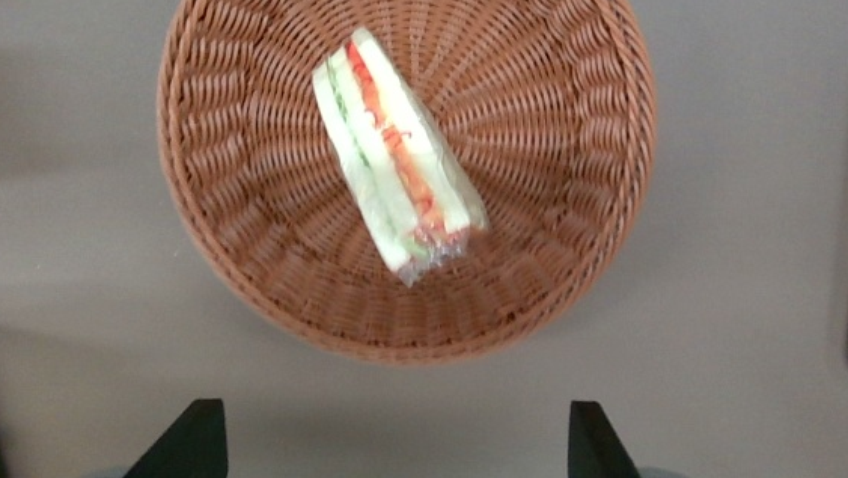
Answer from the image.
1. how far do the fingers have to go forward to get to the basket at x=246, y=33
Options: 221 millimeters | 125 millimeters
221 millimeters
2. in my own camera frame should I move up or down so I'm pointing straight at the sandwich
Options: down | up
up
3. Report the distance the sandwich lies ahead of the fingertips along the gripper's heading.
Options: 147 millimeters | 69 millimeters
147 millimeters
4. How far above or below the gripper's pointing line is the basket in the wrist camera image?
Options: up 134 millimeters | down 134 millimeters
up 134 millimeters
